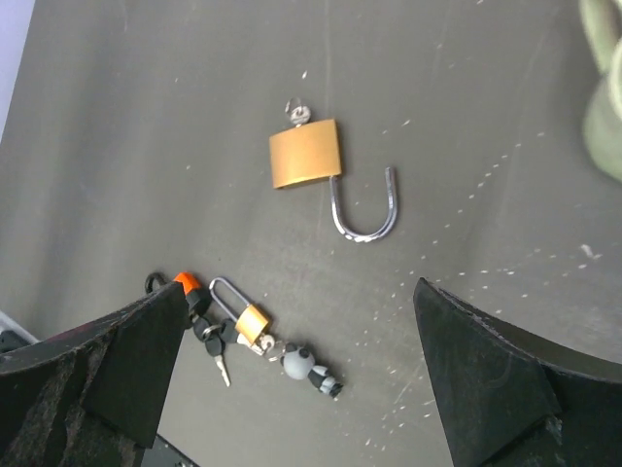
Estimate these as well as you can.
Please say which is farther from the gripper's fingertips: the tiny thin silver metal key at pixel 223,368 or the small grey round charm at pixel 303,367. Answer in JSON.
=> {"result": "tiny thin silver metal key"}
If the large brass padlock at pixel 306,153 were slid to the thin shackle at pixel 240,296, which way would it move in the image, down or up? Answer in JSON.
=> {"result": "down"}
Is the gripper located right or left of the thin shackle at pixel 240,296 in the camera view? Answer in JSON.
=> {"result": "right"}
